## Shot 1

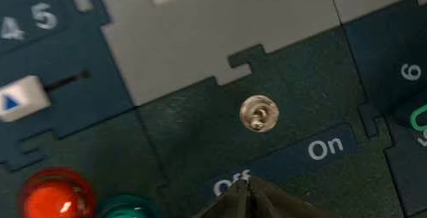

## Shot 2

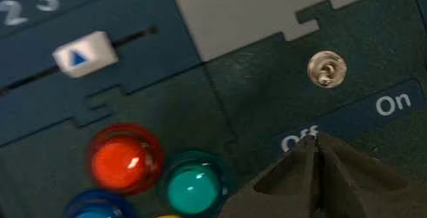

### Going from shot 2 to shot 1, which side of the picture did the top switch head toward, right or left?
left

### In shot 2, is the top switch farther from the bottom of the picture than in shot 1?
yes

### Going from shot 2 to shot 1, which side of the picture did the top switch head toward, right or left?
left

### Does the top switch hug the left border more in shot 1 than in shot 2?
yes

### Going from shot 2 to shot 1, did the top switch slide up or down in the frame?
down

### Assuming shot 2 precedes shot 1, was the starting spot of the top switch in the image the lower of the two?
no

